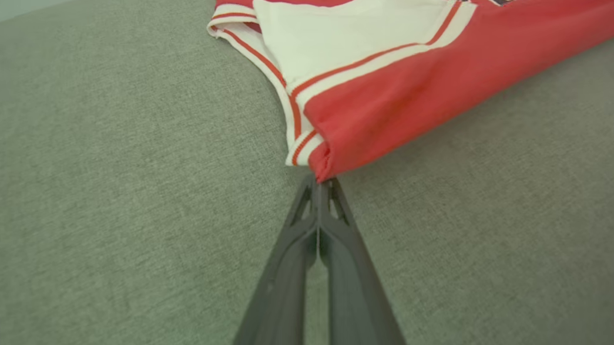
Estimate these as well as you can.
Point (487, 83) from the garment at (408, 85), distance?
About 2.2 inches
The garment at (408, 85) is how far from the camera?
About 5.5 inches
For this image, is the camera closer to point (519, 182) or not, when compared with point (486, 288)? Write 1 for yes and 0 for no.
0
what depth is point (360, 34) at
About 6.8 inches
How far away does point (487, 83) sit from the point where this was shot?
About 6.2 inches
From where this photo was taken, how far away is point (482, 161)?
About 6.2 inches
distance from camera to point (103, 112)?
About 6.7 inches
